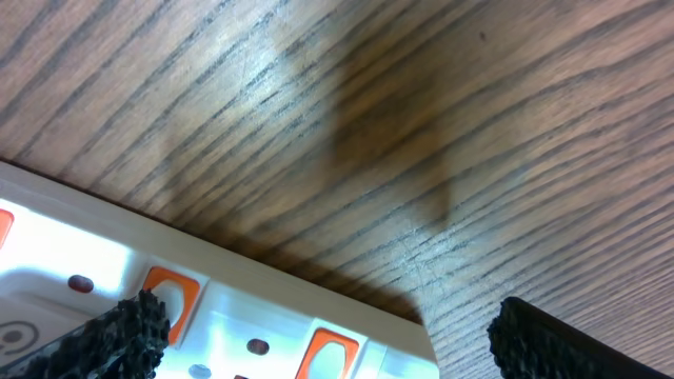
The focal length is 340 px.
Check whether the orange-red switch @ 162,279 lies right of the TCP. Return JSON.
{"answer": false}
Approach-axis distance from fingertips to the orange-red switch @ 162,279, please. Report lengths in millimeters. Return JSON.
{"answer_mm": 7}
